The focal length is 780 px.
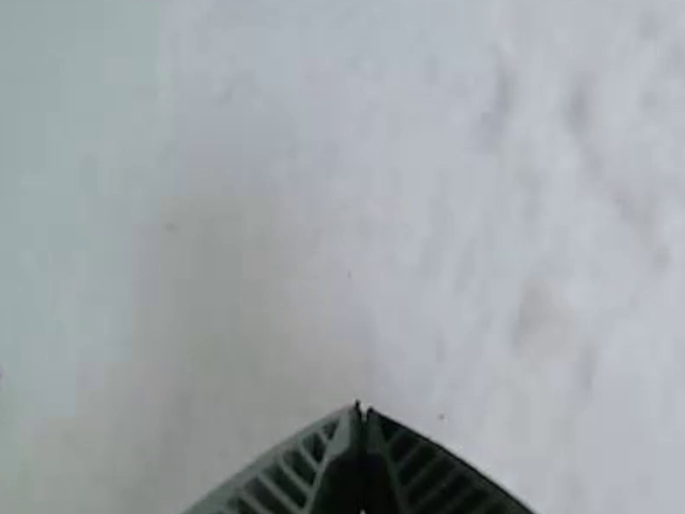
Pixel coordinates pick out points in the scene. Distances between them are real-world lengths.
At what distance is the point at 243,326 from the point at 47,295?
5.2 centimetres

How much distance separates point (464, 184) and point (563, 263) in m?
0.027

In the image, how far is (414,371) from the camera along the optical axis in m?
0.156

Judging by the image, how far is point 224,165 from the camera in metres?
0.186

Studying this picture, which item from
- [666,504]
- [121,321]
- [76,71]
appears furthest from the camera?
[76,71]

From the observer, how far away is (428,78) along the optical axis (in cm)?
17.6

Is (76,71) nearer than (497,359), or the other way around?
(497,359)

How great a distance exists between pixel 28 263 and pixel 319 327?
0.254 ft

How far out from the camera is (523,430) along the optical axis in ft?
0.479

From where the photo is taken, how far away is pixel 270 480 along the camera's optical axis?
0.110 meters

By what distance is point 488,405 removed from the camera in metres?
0.149

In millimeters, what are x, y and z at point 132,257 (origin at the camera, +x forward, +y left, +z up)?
(186, 49, 0)

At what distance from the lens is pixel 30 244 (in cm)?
19.7

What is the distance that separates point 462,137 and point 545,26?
0.031 meters

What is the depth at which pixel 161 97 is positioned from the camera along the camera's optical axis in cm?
19.8

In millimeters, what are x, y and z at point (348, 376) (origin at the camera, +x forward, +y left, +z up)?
(160, -1, -24)

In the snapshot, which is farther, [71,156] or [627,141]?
[71,156]

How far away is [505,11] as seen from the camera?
17.4cm

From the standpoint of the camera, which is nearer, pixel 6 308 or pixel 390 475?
pixel 390 475

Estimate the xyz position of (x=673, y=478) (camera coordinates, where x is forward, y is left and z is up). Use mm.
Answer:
(135, -58, -39)

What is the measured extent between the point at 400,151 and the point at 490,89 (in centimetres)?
2.4

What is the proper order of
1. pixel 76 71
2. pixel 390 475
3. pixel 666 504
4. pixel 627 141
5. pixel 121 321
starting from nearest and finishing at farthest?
1. pixel 390 475
2. pixel 666 504
3. pixel 627 141
4. pixel 121 321
5. pixel 76 71
